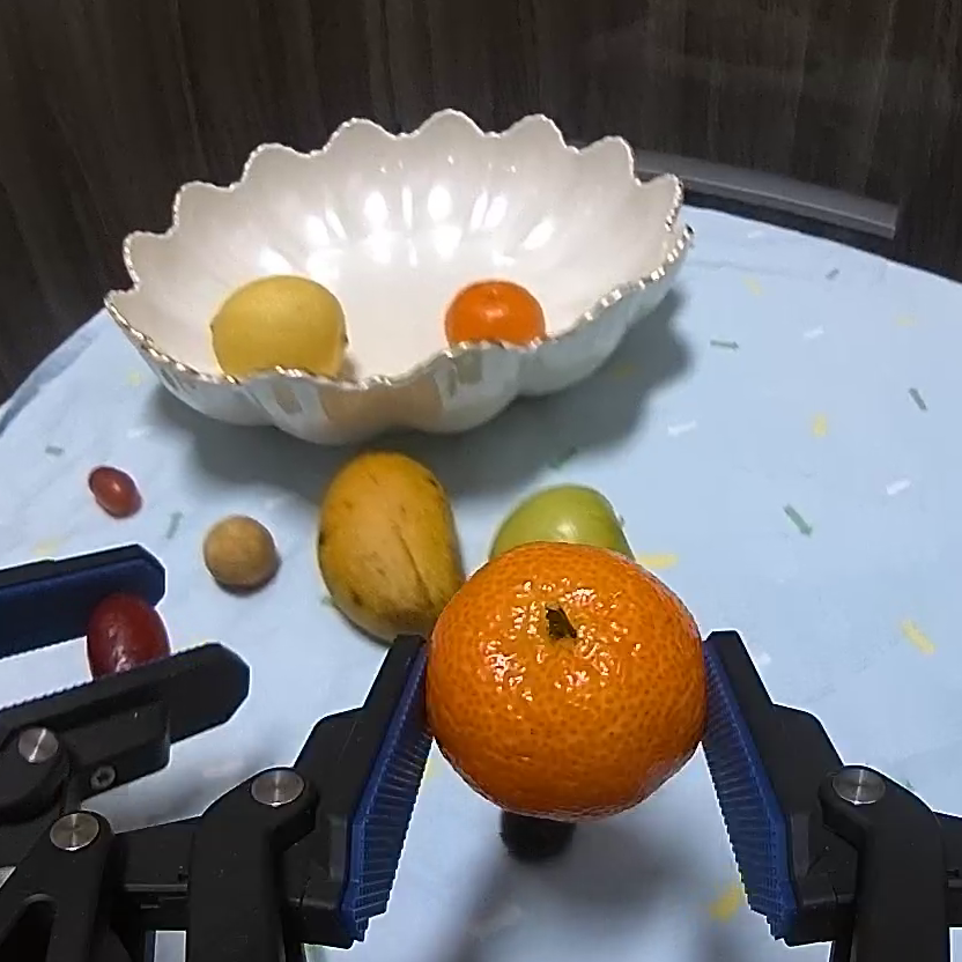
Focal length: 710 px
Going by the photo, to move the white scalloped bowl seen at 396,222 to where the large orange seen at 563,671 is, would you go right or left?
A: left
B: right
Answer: B
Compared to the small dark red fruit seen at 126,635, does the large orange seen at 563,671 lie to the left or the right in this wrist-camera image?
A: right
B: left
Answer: A
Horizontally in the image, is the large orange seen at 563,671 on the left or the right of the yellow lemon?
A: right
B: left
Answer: A
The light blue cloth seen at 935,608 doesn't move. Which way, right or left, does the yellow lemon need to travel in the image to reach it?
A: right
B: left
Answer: A
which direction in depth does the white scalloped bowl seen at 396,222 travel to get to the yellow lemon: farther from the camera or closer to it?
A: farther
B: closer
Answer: B
